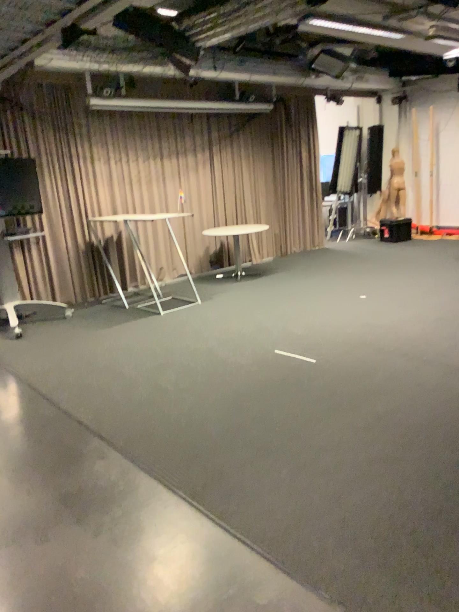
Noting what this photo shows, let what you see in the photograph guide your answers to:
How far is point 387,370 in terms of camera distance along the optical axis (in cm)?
374

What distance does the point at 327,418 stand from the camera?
3102mm

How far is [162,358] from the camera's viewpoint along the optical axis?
4375 mm

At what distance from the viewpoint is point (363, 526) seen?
84.6 inches

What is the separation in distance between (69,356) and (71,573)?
8.90ft

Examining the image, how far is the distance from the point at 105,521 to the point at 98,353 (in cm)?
241

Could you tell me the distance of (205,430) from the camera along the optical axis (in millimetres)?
3061

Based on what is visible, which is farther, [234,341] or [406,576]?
[234,341]

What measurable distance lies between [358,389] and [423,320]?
158 cm

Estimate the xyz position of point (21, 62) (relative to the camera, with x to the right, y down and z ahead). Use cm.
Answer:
(-103, -118, 252)

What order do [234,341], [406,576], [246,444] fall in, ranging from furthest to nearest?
1. [234,341]
2. [246,444]
3. [406,576]

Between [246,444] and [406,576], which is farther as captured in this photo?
[246,444]

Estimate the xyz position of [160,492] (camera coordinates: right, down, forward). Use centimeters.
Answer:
(-34, 96, 250)

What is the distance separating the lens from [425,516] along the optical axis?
2.19 meters

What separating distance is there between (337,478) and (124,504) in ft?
3.42

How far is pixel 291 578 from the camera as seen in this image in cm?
190

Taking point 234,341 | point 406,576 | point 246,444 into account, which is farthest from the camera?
point 234,341

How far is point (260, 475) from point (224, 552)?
0.55 m

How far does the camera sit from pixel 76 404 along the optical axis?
3580 millimetres

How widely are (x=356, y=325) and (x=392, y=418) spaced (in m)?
1.91

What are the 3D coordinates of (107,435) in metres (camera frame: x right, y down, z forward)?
(-0.74, 0.83, 3.10)

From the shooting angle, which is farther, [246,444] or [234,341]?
[234,341]

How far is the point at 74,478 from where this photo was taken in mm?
2680
